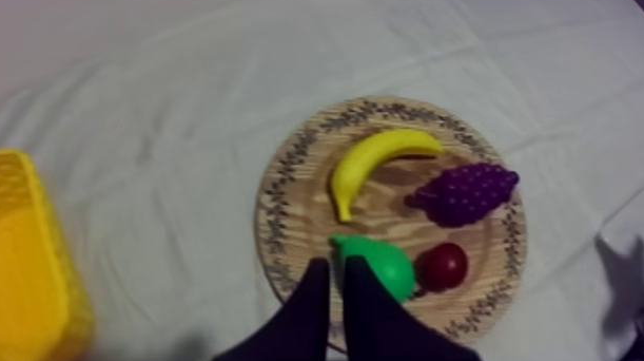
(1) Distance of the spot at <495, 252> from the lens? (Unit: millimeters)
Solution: 452 mm
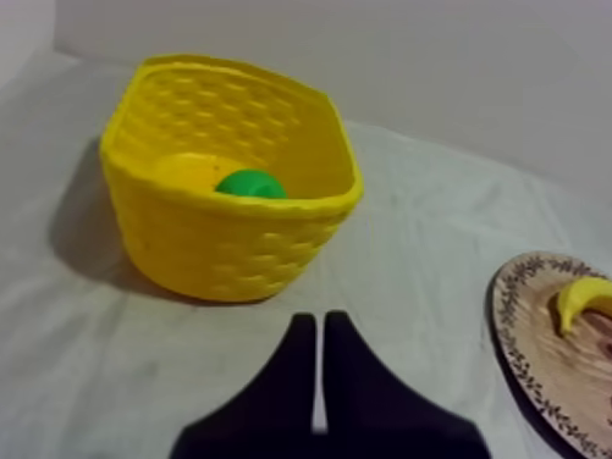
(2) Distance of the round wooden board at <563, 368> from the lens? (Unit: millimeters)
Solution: 410 mm
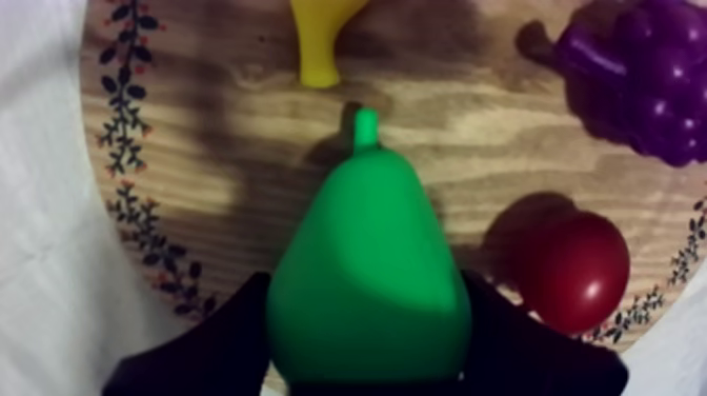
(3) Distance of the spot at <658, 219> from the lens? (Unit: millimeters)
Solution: 163 mm
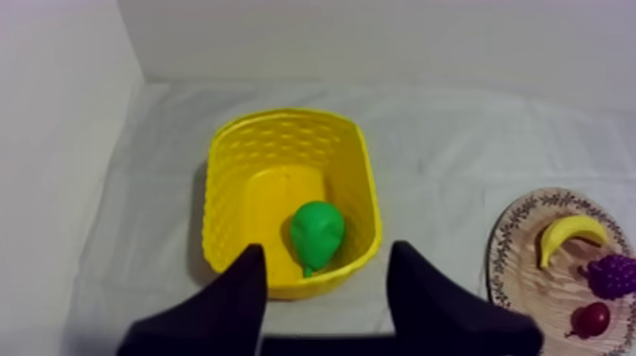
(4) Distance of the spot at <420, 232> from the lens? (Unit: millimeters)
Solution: 507 mm
